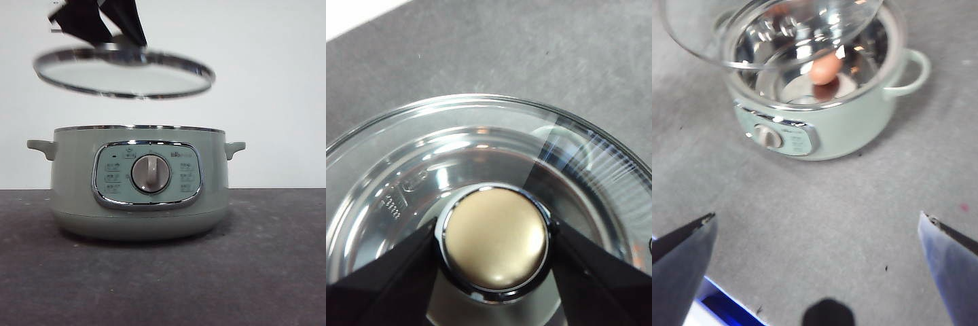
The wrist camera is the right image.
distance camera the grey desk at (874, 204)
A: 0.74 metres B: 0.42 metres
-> B
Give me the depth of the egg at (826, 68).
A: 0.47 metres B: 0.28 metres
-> A
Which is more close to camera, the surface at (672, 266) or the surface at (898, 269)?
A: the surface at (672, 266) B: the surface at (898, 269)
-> A
